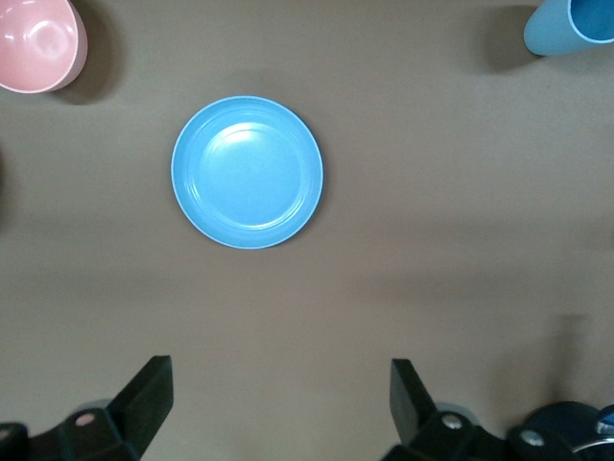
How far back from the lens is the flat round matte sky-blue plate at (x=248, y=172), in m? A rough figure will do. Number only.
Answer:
0.50
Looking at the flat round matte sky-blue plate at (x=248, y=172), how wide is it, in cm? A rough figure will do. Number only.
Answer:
20
